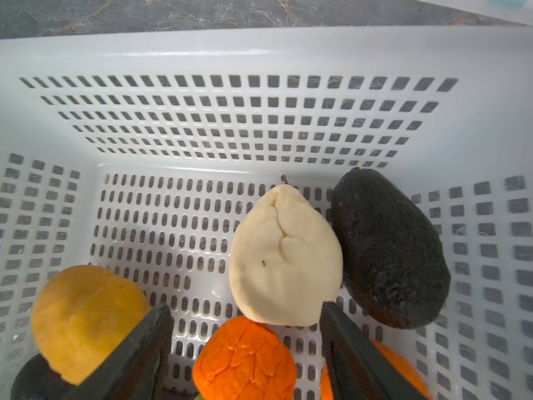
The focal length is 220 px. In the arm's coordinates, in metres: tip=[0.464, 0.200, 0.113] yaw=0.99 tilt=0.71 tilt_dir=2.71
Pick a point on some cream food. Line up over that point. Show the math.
Cream food: at (284, 256)
Spot straight below the gripper: (250, 302)
Offset right in the image ≈ 0.020 m
Offset up in the image ≈ 0.024 m
Image right, in the arm's axes = (cos(yaw), sin(yaw)) = (cos(0.99), sin(0.99)) = (0.549, 0.836)
Image up, in the arm's axes = (-sin(yaw), cos(yaw)) = (-0.836, 0.549)
Move = offset right × image right + offset up × image up = 0.020 × (0.549, 0.836) + 0.024 × (-0.836, 0.549) = (-0.009, 0.030) m
New position = tip + move = (0.464, 0.200) + (-0.009, 0.030) = (0.455, 0.230) m
Length of the move = √((-0.009)² + 0.030²) = 0.031 m
Lined up before moving (within 0.02 m)? 0.031 ≥ 0.02, so no
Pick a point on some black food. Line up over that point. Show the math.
Black food: at (387, 249)
Spot straight below the gripper: (250, 302)
Offset right in the image ≈ 0.078 m
Offset up in the image ≈ 0.026 m
Image right, in the arm's axes = (cos(yaw), sin(yaw)) = (cos(0.99), sin(0.99)) = (0.549, 0.836)
Image up, in the arm's axes = (-sin(yaw), cos(yaw)) = (-0.836, 0.549)
Move = offset right × image right + offset up × image up = 0.078 × (0.549, 0.836) + 0.026 × (-0.836, 0.549) = (0.021, 0.079) m
New position = tip + move = (0.464, 0.200) + (0.021, 0.079) = (0.485, 0.279) m
Length of the move = √(0.021² + 0.079²) = 0.082 m
Lined up before moving (within 0.02 m)? 0.082 ≥ 0.02, so no
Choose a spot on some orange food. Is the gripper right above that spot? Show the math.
Orange food: at (244, 360)
Spot straight below the gripper: (250, 302)
Offset right in the image ≈ -0.004 m
Offset up in the image ≈ -0.032 m
Image right, in the arm's axes = (cos(yaw), sin(yaw)) = (cos(0.99), sin(0.99)) = (0.549, 0.836)
Image up, in the arm's axes = (-sin(yaw), cos(yaw)) = (-0.836, 0.549)
Move = offset right × image right + offset up × image up = -0.004 × (0.549, 0.836) + (-0.032) × (-0.836, 0.549) = (0.025, -0.021) m
New position = tip + move = (0.464, 0.200) + (0.025, -0.021) = (0.489, 0.179) m
Length of the move = √(0.025² + (-0.021)²) = 0.033 m
Lined up (within 0.02 m)? 0.033 ≥ 0.02, so no
